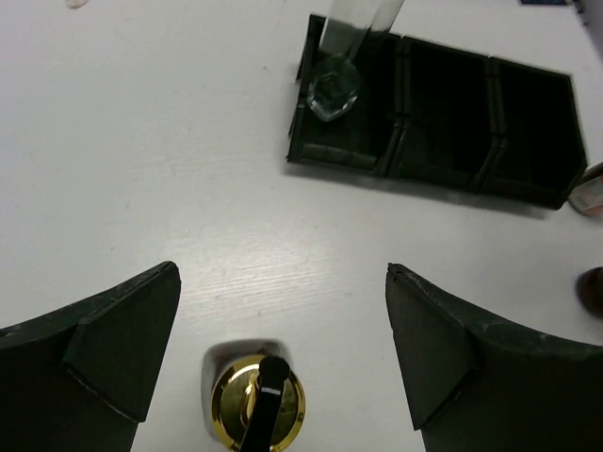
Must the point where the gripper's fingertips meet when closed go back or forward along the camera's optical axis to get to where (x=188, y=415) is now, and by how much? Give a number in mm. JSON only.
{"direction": "forward", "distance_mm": 208}

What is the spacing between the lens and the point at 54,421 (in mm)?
73

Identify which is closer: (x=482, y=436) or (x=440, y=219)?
(x=482, y=436)

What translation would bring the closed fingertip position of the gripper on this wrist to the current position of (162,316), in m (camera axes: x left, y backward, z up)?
(0.041, 0.019, -0.014)

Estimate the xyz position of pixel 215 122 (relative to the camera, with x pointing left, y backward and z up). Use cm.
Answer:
(10.0, -46.7, 13.5)

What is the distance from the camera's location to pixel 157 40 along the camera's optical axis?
493 millimetres

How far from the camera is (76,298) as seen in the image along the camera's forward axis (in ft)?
1.231

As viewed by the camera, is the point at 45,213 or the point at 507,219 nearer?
the point at 45,213

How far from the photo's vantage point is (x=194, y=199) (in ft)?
1.414

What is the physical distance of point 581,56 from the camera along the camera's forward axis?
2.066 feet

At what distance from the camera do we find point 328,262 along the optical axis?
43.2 centimetres

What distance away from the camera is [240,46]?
0.513m

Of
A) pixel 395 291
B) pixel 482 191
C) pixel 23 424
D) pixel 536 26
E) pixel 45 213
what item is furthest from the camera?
pixel 536 26

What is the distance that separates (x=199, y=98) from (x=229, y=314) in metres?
0.278

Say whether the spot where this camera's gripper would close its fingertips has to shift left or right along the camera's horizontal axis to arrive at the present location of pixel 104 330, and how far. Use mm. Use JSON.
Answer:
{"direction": "left", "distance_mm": 41}

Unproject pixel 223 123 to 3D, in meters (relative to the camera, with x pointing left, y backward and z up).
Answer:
(0.090, -0.469, 0.134)

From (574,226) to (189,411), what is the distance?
0.545 meters

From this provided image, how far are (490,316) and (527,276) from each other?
0.458 meters

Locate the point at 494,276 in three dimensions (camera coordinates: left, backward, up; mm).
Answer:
(-252, -463, -59)

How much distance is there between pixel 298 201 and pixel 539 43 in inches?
20.81

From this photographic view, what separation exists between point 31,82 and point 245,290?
1.191ft

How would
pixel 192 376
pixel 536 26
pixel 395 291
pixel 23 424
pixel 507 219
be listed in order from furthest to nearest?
pixel 536 26 → pixel 507 219 → pixel 192 376 → pixel 395 291 → pixel 23 424

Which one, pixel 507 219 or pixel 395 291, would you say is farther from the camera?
pixel 507 219

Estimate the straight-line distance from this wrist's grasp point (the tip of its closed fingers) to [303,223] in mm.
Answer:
295

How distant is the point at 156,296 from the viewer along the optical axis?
0.125 m

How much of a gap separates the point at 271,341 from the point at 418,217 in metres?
0.241

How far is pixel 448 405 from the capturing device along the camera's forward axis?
0.089 meters
